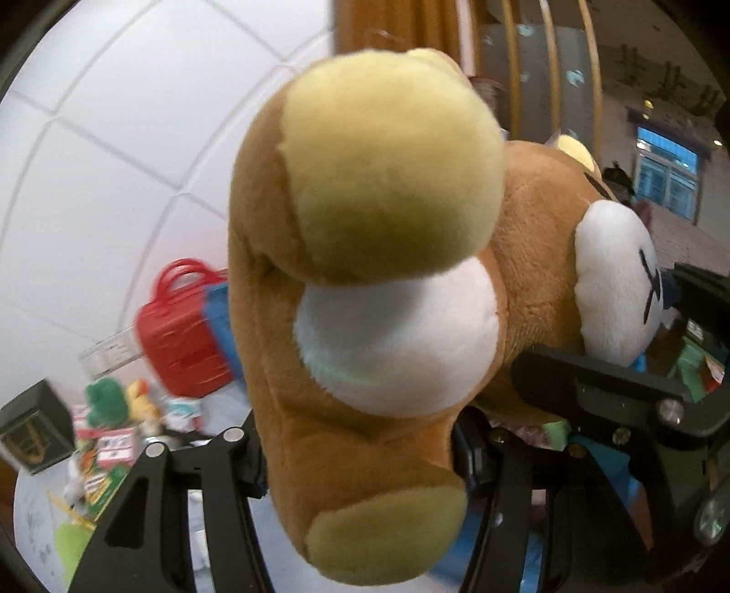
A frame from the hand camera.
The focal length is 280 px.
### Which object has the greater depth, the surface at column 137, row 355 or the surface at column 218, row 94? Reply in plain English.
Between the surface at column 137, row 355 and the surface at column 218, row 94, the more distant from the lens is the surface at column 137, row 355.

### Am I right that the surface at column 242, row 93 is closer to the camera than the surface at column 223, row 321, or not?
Nope

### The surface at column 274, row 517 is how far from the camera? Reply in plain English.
Relative to the camera, the surface at column 274, row 517 sits at a depth of 0.341 m.

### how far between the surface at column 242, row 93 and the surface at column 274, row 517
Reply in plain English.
A straight line from the surface at column 242, row 93 to the surface at column 274, row 517 would be 0.833 m long.

